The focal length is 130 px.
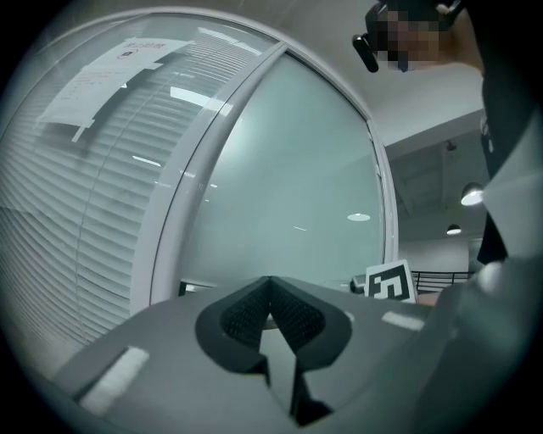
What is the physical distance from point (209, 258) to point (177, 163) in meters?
0.17

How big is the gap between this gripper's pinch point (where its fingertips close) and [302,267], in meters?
0.20

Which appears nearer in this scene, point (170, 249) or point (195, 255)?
point (170, 249)

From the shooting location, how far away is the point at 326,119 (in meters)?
0.45

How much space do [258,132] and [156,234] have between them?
0.30m

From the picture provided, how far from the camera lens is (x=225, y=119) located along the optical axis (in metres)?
0.22

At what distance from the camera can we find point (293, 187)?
30.4cm

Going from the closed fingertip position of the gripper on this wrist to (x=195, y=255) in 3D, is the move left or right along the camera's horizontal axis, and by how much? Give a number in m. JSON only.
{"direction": "left", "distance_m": 0.133}

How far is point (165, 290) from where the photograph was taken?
5.34 inches

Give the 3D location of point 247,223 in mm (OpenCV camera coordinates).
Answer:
(-45, 14, 241)

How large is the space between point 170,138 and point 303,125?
377 millimetres

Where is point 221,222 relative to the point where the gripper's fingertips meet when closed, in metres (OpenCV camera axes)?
(-0.096, -0.042, 0.108)

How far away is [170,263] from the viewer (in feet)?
0.48

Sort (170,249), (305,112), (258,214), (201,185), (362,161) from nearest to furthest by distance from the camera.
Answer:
1. (170,249)
2. (201,185)
3. (258,214)
4. (305,112)
5. (362,161)

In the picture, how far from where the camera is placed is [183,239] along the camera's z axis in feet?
0.55

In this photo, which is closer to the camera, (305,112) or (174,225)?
(174,225)

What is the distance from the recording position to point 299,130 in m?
0.35

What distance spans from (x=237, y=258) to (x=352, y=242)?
386 mm

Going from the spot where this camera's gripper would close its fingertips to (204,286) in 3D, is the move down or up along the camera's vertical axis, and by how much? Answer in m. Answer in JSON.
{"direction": "down", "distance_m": 0.067}

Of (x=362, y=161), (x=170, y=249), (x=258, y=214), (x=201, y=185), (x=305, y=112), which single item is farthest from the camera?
(x=362, y=161)

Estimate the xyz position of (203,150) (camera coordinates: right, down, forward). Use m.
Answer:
(-0.117, -0.114, 0.192)

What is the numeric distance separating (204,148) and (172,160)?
0.186 ft

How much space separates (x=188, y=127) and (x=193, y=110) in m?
0.05

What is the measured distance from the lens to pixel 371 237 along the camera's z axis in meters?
0.47

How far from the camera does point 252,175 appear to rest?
25.7cm

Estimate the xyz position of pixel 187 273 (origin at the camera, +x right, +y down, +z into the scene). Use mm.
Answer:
(-137, 94, 179)
